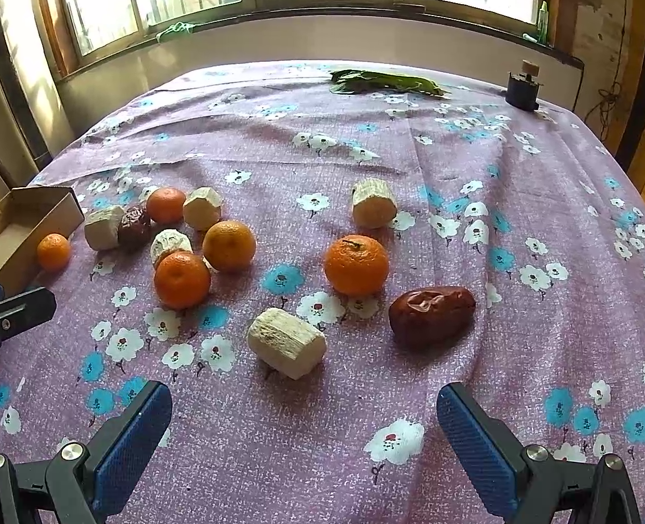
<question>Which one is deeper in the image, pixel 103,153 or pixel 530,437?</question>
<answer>pixel 103,153</answer>
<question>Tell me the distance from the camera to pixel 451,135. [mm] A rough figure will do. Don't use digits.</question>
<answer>three hundred thirty-one millimetres</answer>
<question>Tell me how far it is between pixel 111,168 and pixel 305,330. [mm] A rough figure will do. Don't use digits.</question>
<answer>three hundred fifty-six millimetres</answer>
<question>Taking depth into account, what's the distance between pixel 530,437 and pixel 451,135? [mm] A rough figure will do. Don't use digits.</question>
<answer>three hundred twenty millimetres</answer>
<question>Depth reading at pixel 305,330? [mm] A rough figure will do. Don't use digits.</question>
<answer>one hundred forty-four millimetres</answer>
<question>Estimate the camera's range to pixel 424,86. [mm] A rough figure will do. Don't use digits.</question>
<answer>four hundred twenty-seven millimetres</answer>
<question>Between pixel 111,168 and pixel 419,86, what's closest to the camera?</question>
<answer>pixel 111,168</answer>
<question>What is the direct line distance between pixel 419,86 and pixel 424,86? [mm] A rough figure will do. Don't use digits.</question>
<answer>eight millimetres</answer>
